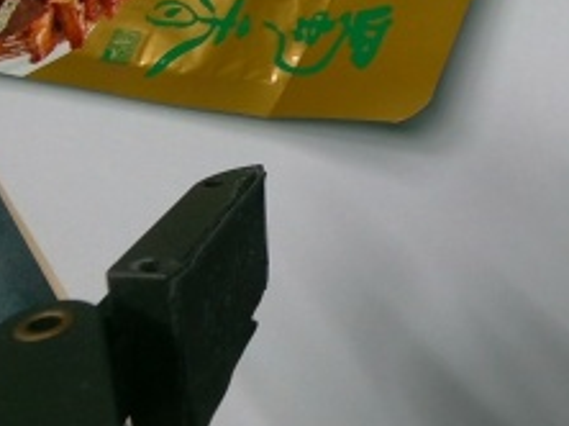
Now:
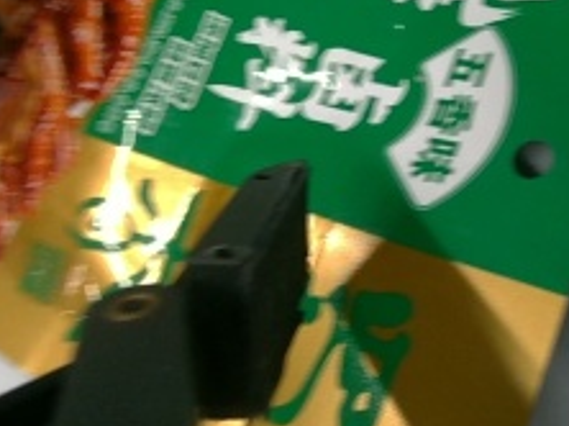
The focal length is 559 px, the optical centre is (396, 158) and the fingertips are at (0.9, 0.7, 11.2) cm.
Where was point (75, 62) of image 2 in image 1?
out of view
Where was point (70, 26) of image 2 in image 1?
out of view
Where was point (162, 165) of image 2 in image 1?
out of view
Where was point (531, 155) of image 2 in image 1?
out of view
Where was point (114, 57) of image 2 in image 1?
out of view
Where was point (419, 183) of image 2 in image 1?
out of view
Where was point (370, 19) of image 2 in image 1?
out of view
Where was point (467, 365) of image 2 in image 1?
[425, 22]
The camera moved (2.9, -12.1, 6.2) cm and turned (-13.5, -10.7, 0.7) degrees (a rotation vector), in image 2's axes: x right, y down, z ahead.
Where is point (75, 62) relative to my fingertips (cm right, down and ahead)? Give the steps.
Same point in image 1: out of view, so can't triangulate
Estimated depth: about 16.3 cm
Right of the camera = (x - centre x) * depth / focal length = (75 - 396) * 16.3 / 559 = -9.4 cm
Down from the camera = (y - centre y) * depth / focal length = (62 - 158) * 16.3 / 559 = -2.8 cm
From the fingertips = (right, down, depth) - fingertips = (-9.4, -2.8, 16.3) - (0.9, 0.7, 11.2) = (-10.3, -3.5, 5.1) cm
Between the fingers? no
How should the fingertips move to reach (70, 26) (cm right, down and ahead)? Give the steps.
Same point in image 1: out of view, so can't triangulate
Estimated depth: about 17.0 cm
Right of the camera = (x - centre x) * depth / focal length = (70 - 396) * 17.0 / 559 = -9.9 cm
Down from the camera = (y - centre y) * depth / focal length = (26 - 158) * 17.0 / 559 = -4.0 cm
From the fingertips = (right, down, depth) - fingertips = (-9.9, -4.0, 17.0) - (0.9, 0.7, 11.2) = (-10.8, -4.7, 5.8) cm
Between the fingers? no
